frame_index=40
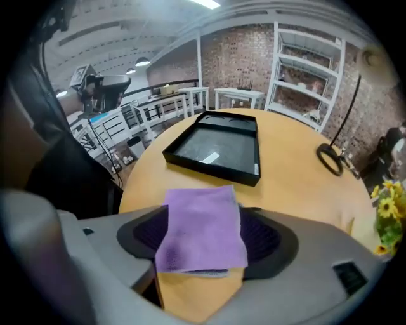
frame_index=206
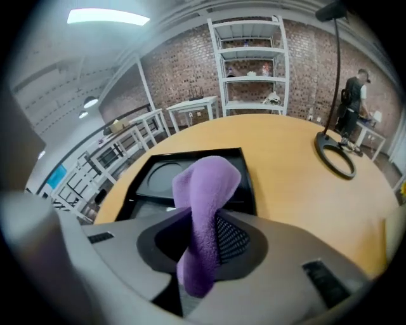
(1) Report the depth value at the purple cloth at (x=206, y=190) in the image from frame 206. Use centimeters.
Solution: 8 centimetres
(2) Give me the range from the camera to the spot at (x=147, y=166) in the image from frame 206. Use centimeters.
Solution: 22 centimetres
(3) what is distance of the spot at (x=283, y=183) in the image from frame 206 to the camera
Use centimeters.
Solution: 14 centimetres
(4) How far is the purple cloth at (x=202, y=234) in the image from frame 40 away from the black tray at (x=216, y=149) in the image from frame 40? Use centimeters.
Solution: 19 centimetres
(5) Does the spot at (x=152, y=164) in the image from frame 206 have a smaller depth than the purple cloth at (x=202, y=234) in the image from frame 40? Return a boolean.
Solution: false
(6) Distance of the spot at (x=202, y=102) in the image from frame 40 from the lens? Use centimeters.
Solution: 282 centimetres
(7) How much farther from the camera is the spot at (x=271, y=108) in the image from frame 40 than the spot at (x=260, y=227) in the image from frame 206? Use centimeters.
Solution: 119 centimetres
